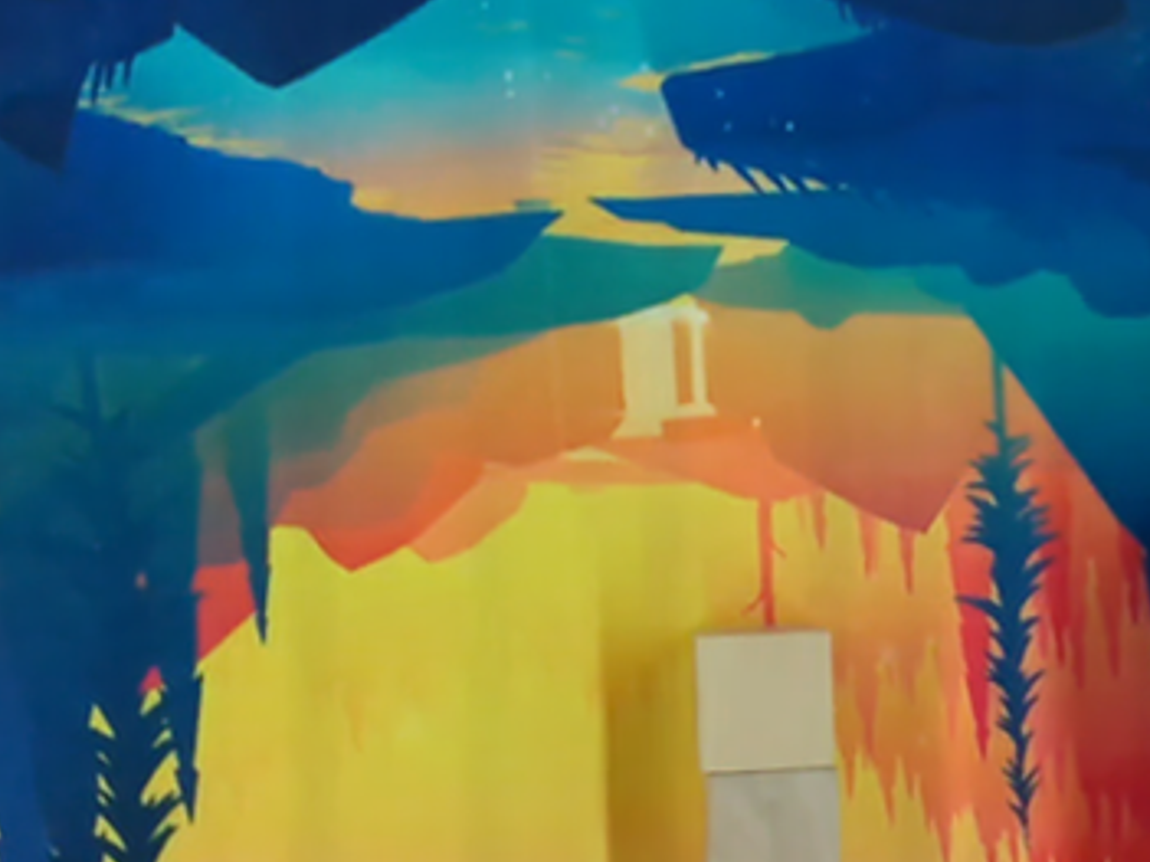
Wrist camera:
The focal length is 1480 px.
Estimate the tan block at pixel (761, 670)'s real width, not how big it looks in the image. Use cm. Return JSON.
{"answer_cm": 2.8}
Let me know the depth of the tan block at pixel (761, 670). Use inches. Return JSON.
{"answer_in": 12.5}
